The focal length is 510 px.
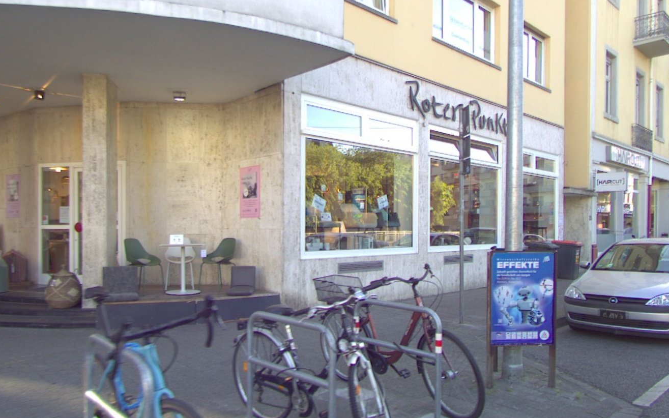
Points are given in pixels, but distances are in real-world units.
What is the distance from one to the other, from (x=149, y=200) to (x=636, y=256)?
8.10 m

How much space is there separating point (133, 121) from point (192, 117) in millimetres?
1039

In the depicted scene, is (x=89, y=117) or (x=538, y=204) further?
(x=538, y=204)

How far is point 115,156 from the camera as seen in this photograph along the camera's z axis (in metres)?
8.73

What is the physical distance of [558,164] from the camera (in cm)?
1566

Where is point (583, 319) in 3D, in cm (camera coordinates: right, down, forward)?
(363, 157, 781)

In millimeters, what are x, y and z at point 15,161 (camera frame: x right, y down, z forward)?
(-6295, -902, 9393)

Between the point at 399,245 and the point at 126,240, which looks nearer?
the point at 126,240

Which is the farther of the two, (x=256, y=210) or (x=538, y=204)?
(x=538, y=204)

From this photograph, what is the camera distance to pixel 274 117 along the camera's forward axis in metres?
7.97

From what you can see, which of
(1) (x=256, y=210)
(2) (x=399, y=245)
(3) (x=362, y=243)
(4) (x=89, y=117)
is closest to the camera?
(4) (x=89, y=117)

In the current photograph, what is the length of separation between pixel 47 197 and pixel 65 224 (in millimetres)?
901

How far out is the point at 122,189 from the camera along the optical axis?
28.5ft

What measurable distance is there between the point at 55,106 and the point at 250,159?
389 cm

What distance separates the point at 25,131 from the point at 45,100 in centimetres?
95

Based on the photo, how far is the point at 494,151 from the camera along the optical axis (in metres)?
13.2

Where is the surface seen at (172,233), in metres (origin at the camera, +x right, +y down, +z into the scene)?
(-2.58, 0.38, 7.80)

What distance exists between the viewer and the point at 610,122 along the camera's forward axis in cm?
1888

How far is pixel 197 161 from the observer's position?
8.98 meters

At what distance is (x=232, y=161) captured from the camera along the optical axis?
8.81 meters

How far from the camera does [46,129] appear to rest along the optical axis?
8.99 meters

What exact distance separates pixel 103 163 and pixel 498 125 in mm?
9495

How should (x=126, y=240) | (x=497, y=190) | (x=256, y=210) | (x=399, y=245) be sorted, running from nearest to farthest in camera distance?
(x=126, y=240), (x=256, y=210), (x=399, y=245), (x=497, y=190)
